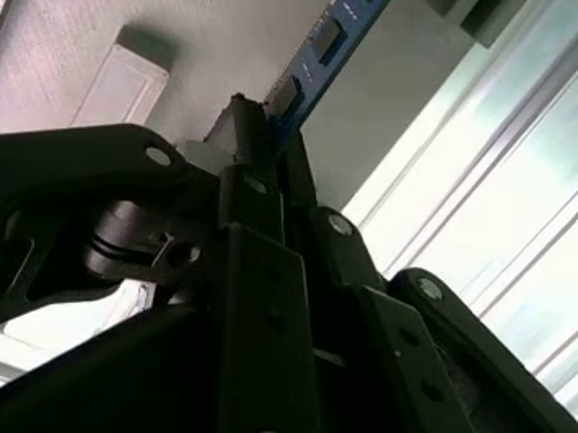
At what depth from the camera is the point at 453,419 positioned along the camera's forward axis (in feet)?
0.277

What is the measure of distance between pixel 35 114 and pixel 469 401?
143 mm

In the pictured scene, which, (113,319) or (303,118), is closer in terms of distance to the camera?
(303,118)

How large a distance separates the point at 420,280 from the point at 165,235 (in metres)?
0.049

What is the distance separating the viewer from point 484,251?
0.785ft

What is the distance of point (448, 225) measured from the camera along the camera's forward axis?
23.2 centimetres

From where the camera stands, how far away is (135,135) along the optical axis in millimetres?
112

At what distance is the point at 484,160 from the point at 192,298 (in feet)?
0.490

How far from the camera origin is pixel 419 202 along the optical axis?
0.225 meters

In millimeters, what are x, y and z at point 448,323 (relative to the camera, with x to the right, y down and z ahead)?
(27, 18, 116)

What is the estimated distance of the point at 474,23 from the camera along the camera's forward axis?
0.549ft

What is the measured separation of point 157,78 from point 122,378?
0.116 m

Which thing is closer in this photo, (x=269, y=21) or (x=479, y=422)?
(x=479, y=422)

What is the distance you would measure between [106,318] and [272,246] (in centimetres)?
15.9

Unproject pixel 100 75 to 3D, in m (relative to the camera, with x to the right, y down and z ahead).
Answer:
(-0.052, -0.039, 0.173)

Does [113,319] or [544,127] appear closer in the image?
[544,127]

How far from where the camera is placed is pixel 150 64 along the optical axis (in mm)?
170

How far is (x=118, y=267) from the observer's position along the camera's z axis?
10.6 cm

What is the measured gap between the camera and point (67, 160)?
96mm

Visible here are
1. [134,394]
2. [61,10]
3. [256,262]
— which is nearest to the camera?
[134,394]

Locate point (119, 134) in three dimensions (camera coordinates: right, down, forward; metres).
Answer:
(-0.030, -0.014, 0.110)

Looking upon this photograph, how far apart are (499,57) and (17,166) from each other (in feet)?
0.514

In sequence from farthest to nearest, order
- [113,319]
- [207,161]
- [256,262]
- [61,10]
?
[113,319], [61,10], [207,161], [256,262]
